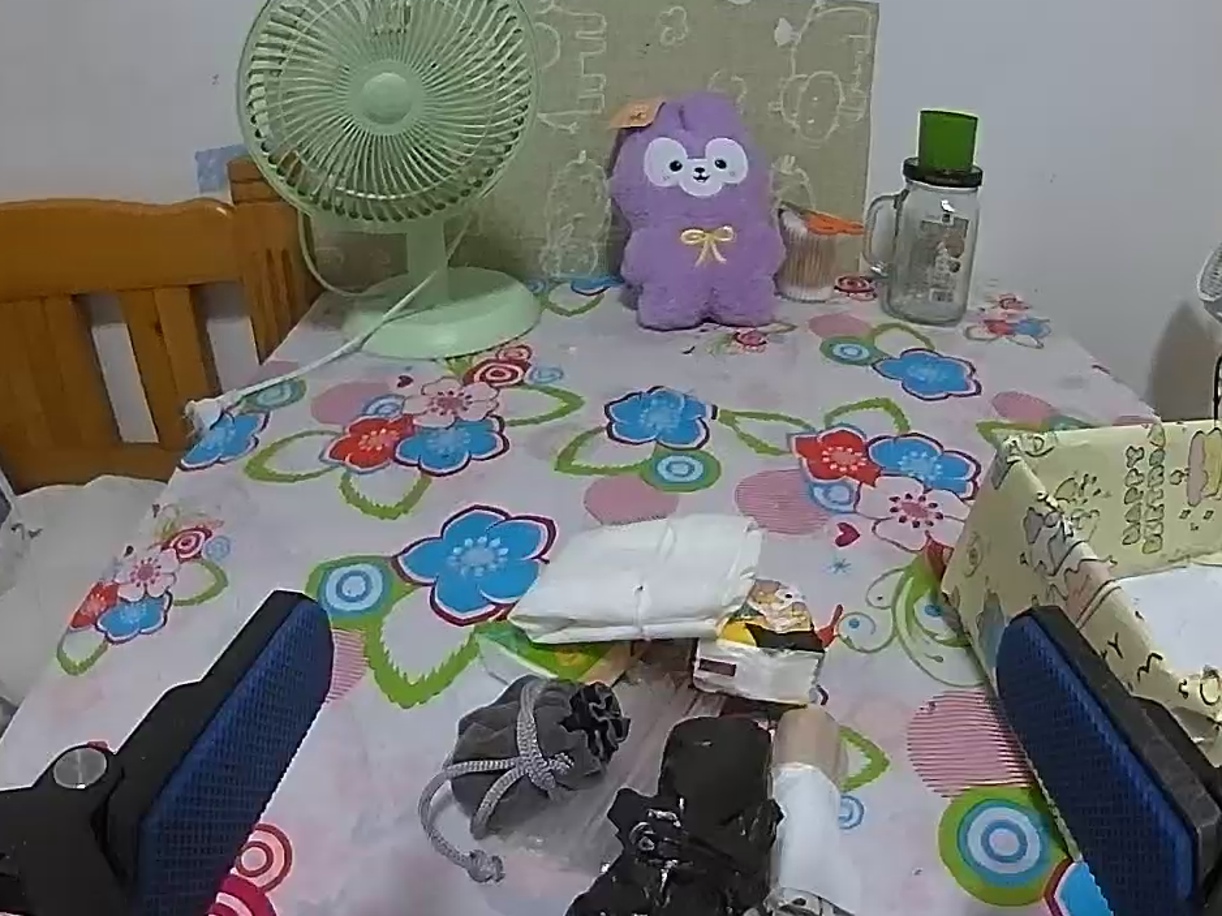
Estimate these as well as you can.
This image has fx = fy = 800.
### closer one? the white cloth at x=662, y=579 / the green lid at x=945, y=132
The white cloth.

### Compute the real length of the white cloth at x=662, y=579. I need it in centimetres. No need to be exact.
9 cm.

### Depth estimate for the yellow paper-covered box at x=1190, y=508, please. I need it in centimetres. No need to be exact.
34 cm.

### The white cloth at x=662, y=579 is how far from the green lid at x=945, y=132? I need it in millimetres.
507 mm.

